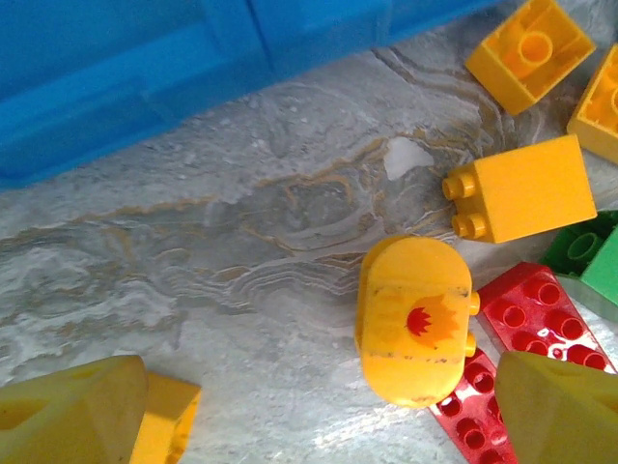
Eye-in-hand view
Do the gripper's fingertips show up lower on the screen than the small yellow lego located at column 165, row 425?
No.
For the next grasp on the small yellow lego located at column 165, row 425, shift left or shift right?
From what I can see, left.
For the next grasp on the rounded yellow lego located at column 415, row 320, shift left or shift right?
From what I can see, right.
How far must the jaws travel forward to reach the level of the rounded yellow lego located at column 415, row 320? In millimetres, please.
Roughly 42 millimetres ahead of the tips.
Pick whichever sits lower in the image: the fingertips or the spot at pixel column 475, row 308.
The fingertips are lower in the image.
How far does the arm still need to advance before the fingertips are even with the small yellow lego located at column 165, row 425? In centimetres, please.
Approx. 2.7 centimetres.
